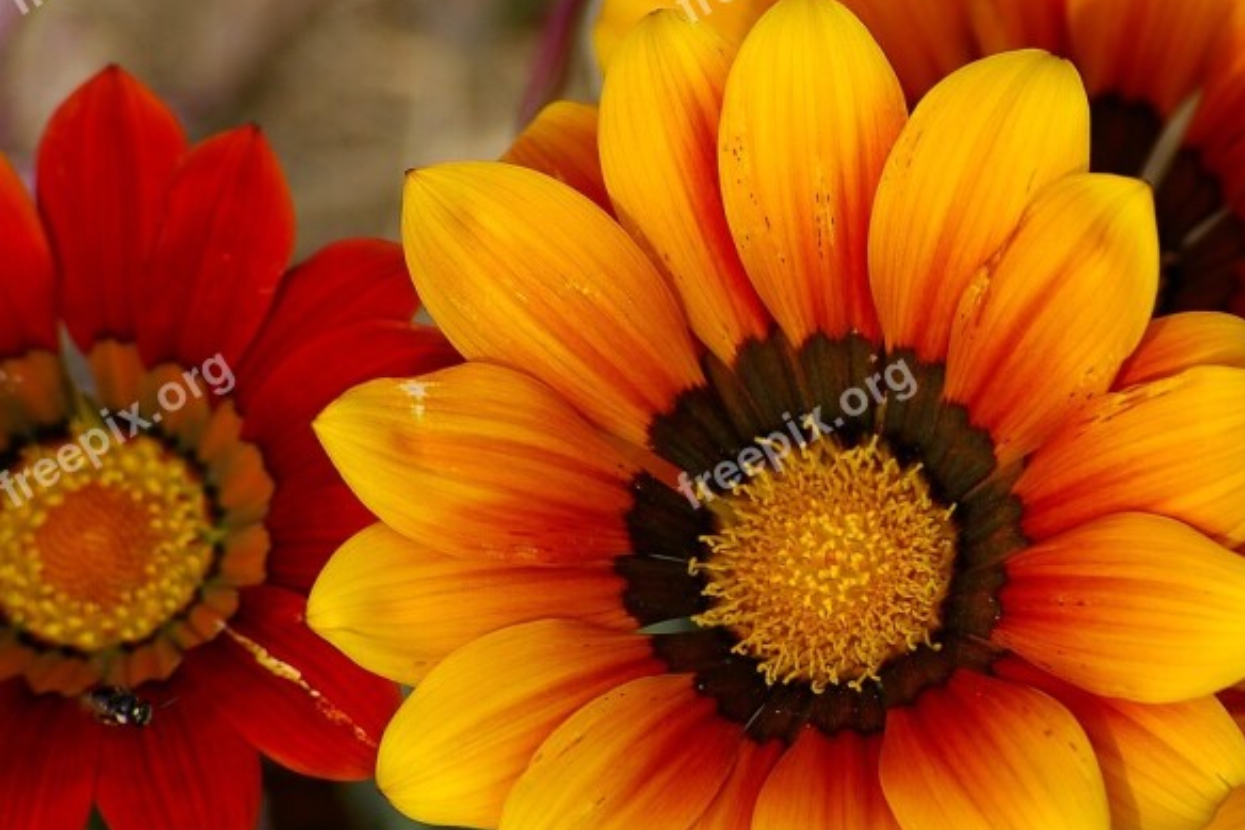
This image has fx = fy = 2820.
Seen from the camera, the red petal located at x=105, y=197 lies at a depth of 8.3 inches.
Judging by eye, the orange petal located at x=676, y=171 is 7.8 inches from the camera.
The distance of the orange petal located at x=676, y=171 from the yellow disc florets located at x=830, y=564 is about 1.3 inches.
